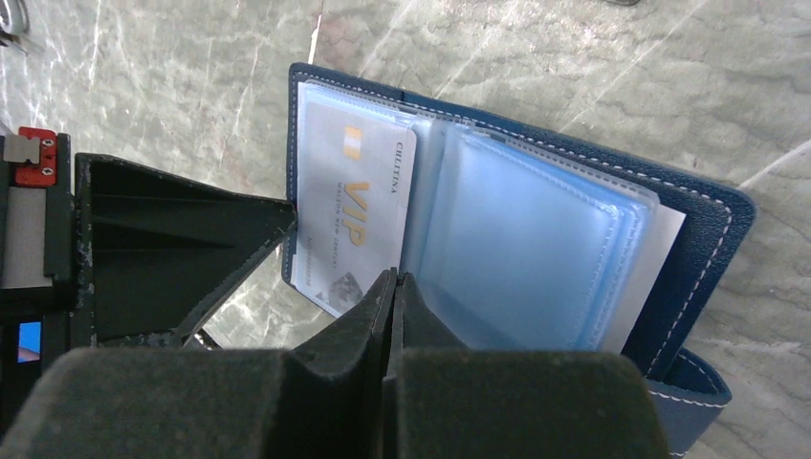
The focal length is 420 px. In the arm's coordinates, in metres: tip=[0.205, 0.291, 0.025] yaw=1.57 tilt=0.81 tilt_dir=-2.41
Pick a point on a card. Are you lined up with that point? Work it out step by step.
Card: pixel (356, 147)
Going straight down, the gripper lands at: (421, 266)
Gap right in the image ≈ -0.020 m
Gap up in the image ≈ 0.045 m
Image right, in the arm's axes = (cos(yaw), sin(yaw)) = (cos(1.57), sin(1.57)) = (0.001, 1.000)
Image up, in the arm's axes = (-sin(yaw), cos(yaw)) = (-1.000, 0.001)
Move = gap right · image right + gap up · image up = -0.020 · (0.001, 1.000) + 0.045 · (-1.000, 0.001) = (-0.045, -0.020) m
Goal = tip + move = (0.205, 0.291) + (-0.045, -0.020) = (0.160, 0.271) m
Length of the move = √((-0.045)² + (-0.020)²) = 0.049 m
Lined up (within 0.02 m)? 0.049 ≥ 0.02, so no
